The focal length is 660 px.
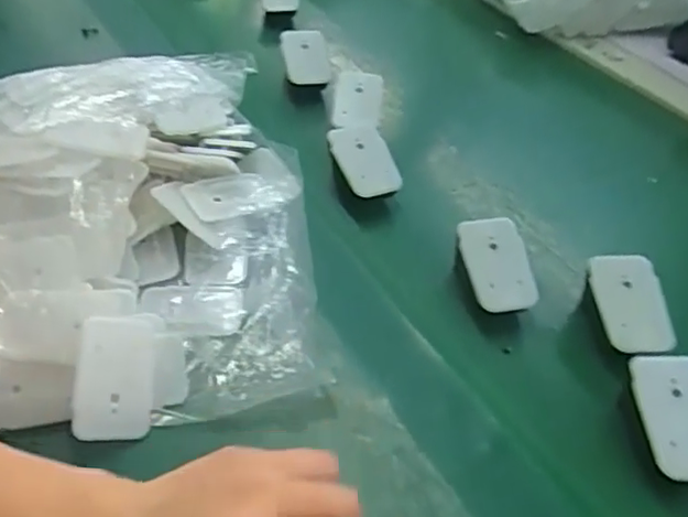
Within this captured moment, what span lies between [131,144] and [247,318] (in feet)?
0.458

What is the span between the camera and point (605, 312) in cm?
43.3

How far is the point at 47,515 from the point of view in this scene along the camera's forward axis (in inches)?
10.97

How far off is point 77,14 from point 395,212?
1.754ft

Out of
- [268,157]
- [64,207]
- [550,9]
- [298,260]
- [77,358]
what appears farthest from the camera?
[550,9]

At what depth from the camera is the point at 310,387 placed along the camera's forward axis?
0.396m

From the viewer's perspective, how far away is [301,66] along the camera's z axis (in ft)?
2.220

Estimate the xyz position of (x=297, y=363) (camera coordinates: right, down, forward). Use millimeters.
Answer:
(-29, 66, 418)

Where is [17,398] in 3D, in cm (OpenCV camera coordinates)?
(-18.8, 8.0, 37.6)

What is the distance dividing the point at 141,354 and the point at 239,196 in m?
0.148

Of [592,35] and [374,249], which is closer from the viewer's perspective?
[374,249]

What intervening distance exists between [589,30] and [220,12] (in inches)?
16.95

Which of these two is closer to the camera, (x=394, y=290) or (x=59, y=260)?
(x=59, y=260)

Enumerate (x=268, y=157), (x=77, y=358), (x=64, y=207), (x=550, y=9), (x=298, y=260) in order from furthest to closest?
(x=550, y=9), (x=268, y=157), (x=298, y=260), (x=64, y=207), (x=77, y=358)

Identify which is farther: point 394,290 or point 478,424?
point 394,290

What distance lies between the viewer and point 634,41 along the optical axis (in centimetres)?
70.1

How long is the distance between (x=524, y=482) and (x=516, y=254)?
15.4 centimetres

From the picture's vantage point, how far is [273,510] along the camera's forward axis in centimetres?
27.3

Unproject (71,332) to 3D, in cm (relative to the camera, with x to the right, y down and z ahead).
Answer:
(-16.0, 4.3, 38.3)

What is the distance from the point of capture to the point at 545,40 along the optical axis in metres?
0.702

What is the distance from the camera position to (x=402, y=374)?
0.417 metres

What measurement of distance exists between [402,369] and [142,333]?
6.34 inches

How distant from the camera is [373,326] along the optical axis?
1.477 ft
